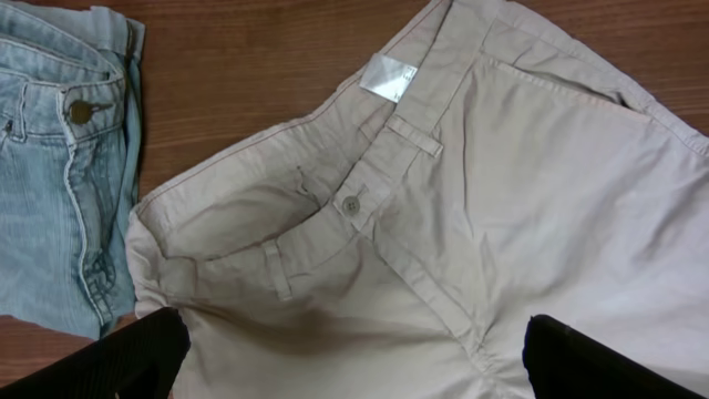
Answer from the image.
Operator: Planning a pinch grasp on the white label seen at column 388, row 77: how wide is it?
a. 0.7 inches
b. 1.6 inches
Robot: b
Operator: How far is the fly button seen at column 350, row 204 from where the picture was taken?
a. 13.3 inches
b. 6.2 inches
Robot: a
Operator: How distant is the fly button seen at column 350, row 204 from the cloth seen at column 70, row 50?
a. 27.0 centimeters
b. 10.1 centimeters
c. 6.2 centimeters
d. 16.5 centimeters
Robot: a
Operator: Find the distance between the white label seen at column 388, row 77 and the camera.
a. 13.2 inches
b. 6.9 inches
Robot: a
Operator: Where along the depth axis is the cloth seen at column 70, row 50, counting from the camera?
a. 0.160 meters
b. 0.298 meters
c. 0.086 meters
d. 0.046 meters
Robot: b
